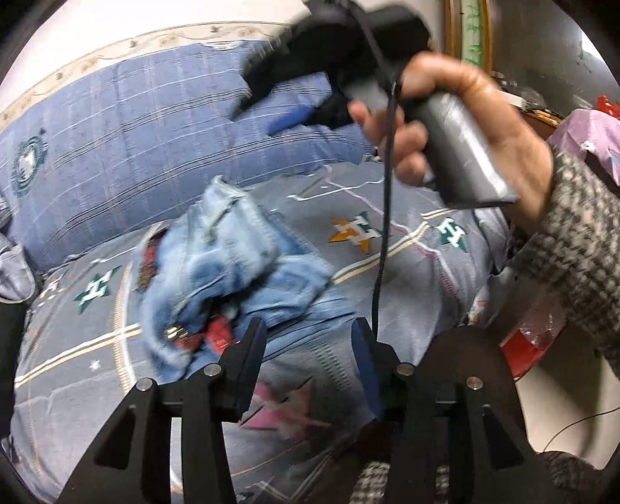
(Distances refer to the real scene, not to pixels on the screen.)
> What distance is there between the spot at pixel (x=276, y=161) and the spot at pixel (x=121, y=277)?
My estimate is 439 millimeters.
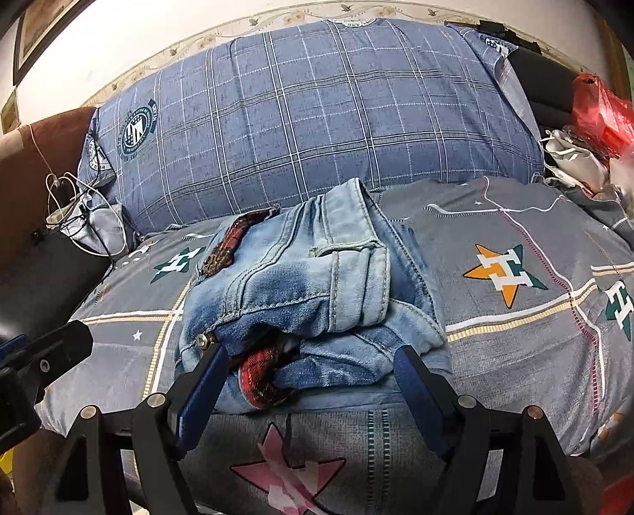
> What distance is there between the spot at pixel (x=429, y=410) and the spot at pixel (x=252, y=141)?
My estimate is 539 millimeters.
